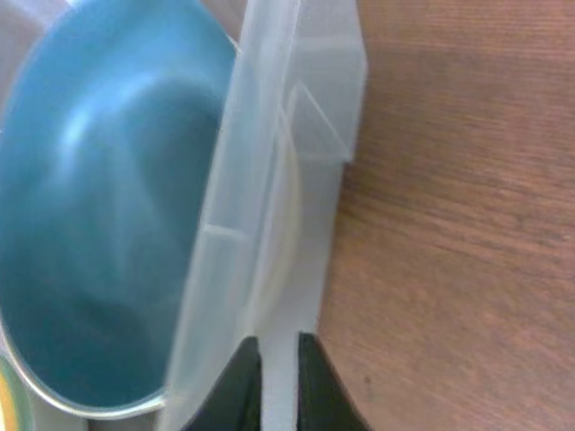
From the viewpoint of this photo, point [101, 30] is 22 cm away.
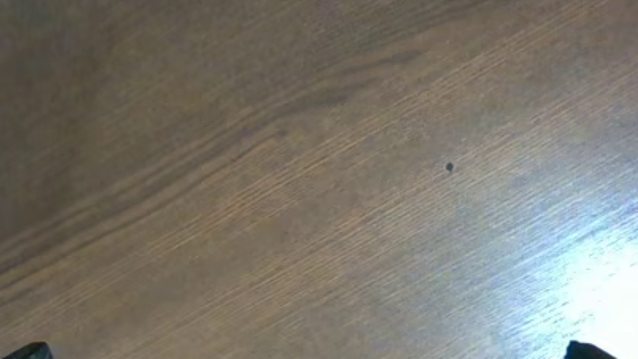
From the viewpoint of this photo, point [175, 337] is 32 cm away.
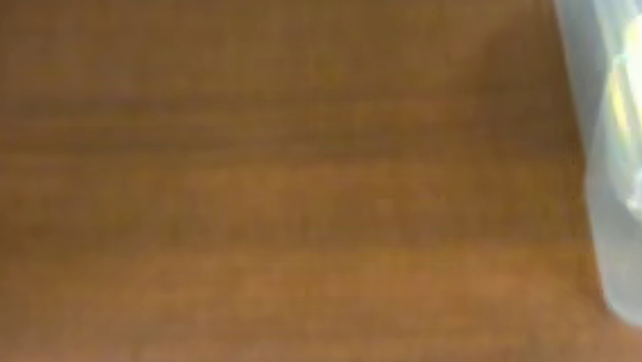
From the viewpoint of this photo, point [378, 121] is 38 cm away.
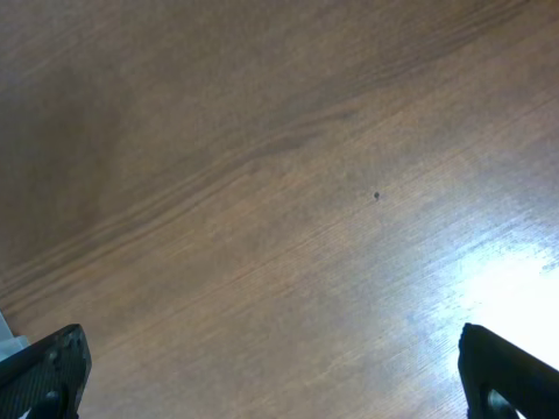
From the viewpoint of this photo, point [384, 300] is 33 cm away.
